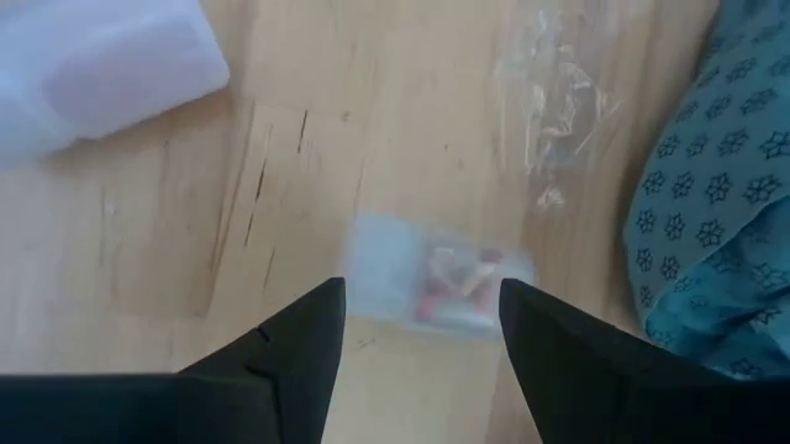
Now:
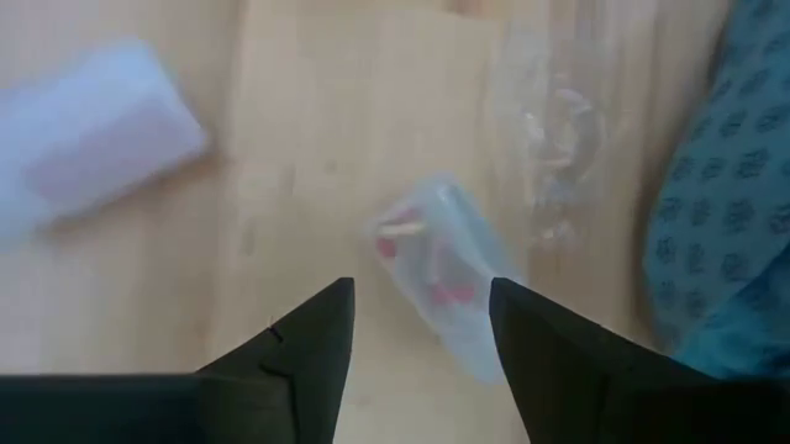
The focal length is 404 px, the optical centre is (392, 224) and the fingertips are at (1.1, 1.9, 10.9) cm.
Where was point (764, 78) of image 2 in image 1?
[751, 65]
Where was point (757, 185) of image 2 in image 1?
[735, 160]
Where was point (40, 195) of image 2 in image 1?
[53, 114]
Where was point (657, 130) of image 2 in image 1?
[646, 112]
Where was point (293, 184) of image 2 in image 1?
[305, 130]
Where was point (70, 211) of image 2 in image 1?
[90, 136]
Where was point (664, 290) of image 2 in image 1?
[640, 257]
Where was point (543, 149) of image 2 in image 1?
[544, 119]
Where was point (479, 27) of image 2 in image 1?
out of view
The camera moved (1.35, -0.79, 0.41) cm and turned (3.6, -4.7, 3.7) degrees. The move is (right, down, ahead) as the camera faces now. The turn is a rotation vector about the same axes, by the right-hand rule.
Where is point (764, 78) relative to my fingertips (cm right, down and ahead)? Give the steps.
In image 1: (751, 65)
Lens distortion: small
With the camera's turn undone = (751, 65) rotated by (-3.6, 4.7, -3.7) degrees = (793, 57)
Disparity in x = 793 - 764 = 29 px
Pixels from centre = 793 - 392 = 401 px
Depth = (focal length * move right - pixels from centre * move ahead) / disparity = (404 * 1.35 - 401 * 0.41) / 29 = (545.4 - 164.41) / 29 = 380.99 / 29 = 13.1 cm
Right of the camera ≈ 12.2 cm
Down from the camera ≈ -4.8 cm
From the fingertips = (right, down, depth) - fingertips = (12.2, -4.8, 13.1) - (1.1, 1.9, 10.9) = (11.1, -6.7, 2.2) cm
Would the fingertips close on that exact spot? no
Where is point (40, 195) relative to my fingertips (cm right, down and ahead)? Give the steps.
In image 1: (53, 114)
Lens distortion: small
With the camera's turn undone = (53, 114) rotated by (-3.6, 4.7, -3.7) degrees = (105, 166)
Disparity in x = 105 - 40 = 65 px
Pixels from centre = 105 - 392 = -287 px
Depth = (focal length * move right - pixels from centre * move ahead) / disparity = (404 * 1.35 - (-287) * 0.41) / 65 = (545.4 - (-117.67)) / 65 = 663.07 / 65 = 10.2 cm
Right of the camera = (x - centre x) * depth / focal length = (40 - 392) * 10.2 / 404 = -8.9 cm
Down from the camera = (y - centre y) * depth / focal length = (195 - 224) * 10.2 / 404 = -0.7 cm
From the fingertips = (right, down, depth) - fingertips = (-8.9, -0.7, 10.2) - (1.1, 1.9, 10.9) = (-10.0, -2.6, -0.7) cm
Would the fingertips close on that exact spot? no
